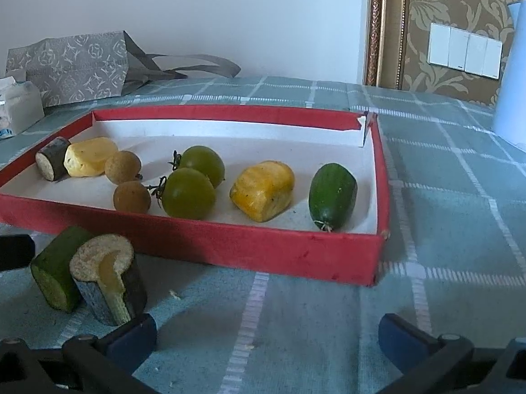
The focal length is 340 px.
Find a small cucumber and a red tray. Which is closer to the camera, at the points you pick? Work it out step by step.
Small cucumber: pixel (333, 196), depth ≈ 20.2 cm
Red tray: pixel (196, 244), depth ≈ 18.1 cm
Depths: 18.1 < 20.2
Closer to the camera: red tray
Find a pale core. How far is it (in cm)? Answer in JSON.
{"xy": [111, 276], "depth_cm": 14.4}
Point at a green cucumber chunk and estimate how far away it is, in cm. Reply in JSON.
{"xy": [54, 267], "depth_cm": 15.0}
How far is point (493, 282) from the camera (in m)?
0.18
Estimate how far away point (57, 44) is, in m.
0.45
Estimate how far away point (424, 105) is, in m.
0.48
